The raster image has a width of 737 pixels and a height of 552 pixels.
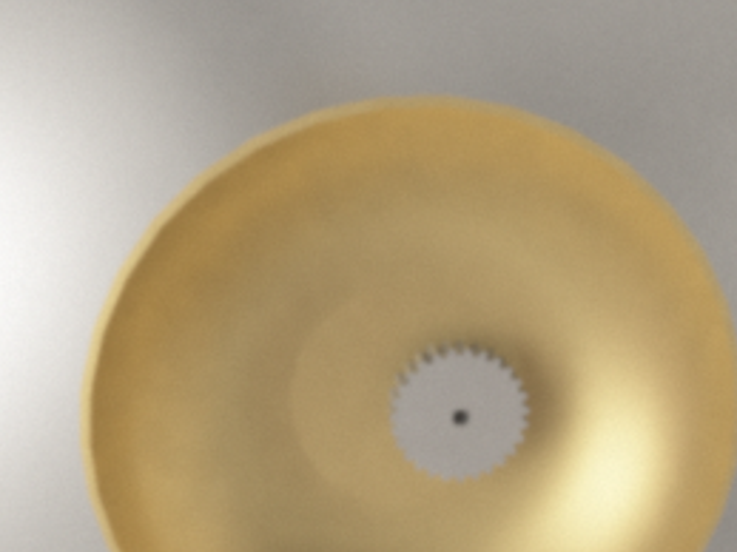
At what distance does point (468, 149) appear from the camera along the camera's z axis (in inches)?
9.19

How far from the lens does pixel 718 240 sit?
0.27 metres

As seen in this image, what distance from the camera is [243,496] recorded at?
0.27 meters

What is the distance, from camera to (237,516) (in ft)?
0.87

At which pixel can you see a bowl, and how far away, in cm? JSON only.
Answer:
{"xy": [317, 337], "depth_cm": 26.8}

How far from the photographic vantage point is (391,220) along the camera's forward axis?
0.841 feet

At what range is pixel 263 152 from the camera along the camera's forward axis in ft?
0.70

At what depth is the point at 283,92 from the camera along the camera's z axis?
0.846ft

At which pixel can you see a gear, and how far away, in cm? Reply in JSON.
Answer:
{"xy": [468, 428], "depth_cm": 26.1}

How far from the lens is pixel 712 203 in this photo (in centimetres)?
26.9
